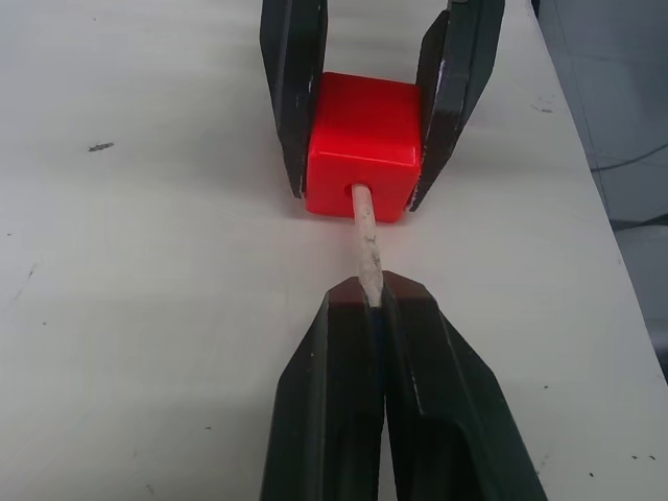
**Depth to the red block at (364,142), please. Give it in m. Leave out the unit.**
0.106

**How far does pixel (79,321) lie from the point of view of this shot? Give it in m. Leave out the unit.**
0.110

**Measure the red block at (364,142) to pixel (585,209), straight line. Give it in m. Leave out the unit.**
0.090

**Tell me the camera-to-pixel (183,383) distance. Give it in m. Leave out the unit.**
0.104

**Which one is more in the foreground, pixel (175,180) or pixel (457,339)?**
pixel (457,339)

